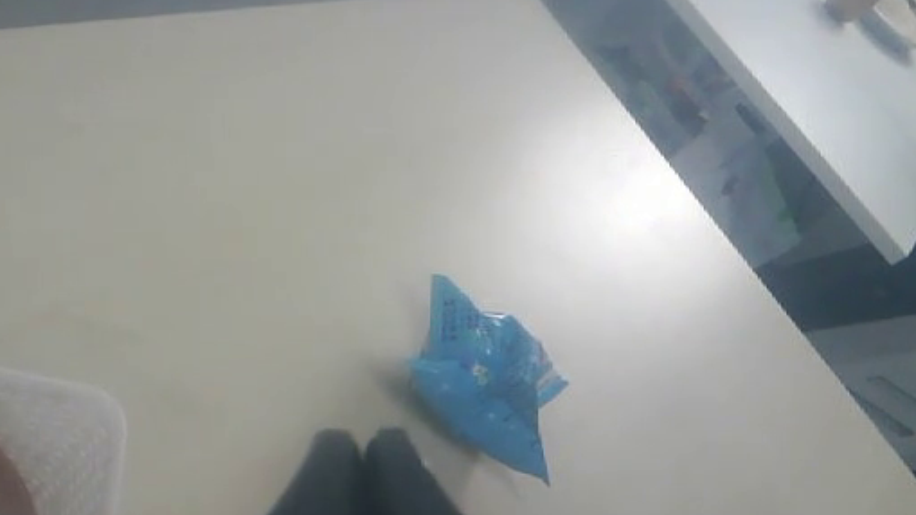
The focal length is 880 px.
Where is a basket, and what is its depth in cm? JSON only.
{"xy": [69, 478], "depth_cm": 39.2}
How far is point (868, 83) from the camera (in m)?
1.46
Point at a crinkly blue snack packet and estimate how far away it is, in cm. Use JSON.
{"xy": [490, 373], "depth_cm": 54.8}
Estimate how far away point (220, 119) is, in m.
0.63
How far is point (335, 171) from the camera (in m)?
0.67
